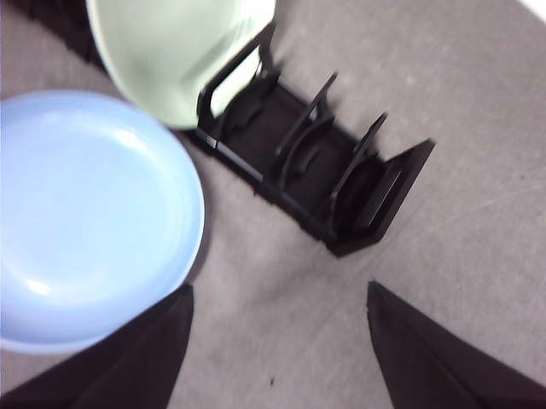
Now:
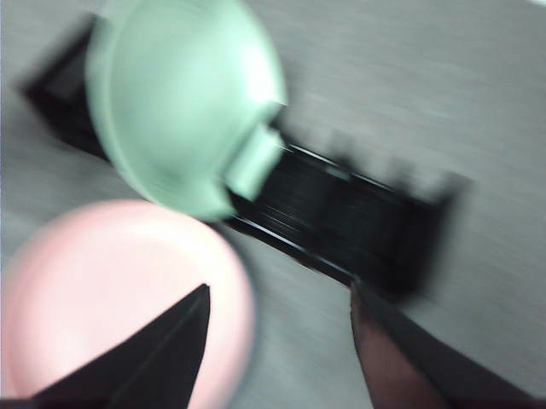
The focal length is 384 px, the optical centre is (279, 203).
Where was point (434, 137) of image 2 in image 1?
[401, 101]
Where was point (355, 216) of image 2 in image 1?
[316, 157]
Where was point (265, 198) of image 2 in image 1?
[231, 118]
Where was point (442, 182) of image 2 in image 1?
[401, 144]
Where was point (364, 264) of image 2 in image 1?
[317, 204]
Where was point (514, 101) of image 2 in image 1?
[475, 87]
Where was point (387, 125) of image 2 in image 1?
[362, 78]
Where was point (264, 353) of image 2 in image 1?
[204, 270]
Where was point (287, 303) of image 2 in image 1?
[234, 227]
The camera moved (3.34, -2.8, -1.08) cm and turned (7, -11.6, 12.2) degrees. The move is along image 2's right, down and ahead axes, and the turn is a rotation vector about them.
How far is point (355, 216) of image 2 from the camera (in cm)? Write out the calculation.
Match in image 1: (316, 157)
Lens distortion: small
Corrected for the turn = (316, 157) rotated by (-7, 11.6, -12.2) degrees = (390, 188)
Parallax in x = 390 - 355 = 35 px
Pixels from centre = 390 - 279 = 111 px
Depth = (focal length × move right - pixels from centre × move ahead) / parallax = (384 × 3.34 - 111 × (-1.08)) / 35 = (1282.56 - (-119.88)) / 35 = 1402.44 / 35 = 40.1 cm
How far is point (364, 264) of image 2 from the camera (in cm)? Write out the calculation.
Match in image 1: (317, 204)
Lens distortion: small
Corrected for the turn = (317, 204) rotated by (-7, 11.6, -12.2) degrees = (403, 235)
Parallax in x = 403 - 364 = 39 px
Pixels from centre = 403 - 279 = 124 px
Depth = (focal length × move right - pixels from centre × move ahead) / parallax = (384 × 3.34 - 124 × (-1.08)) / 39 = (1282.56 - (-133.92)) / 39 = 1416.48 / 39 = 36.3 cm
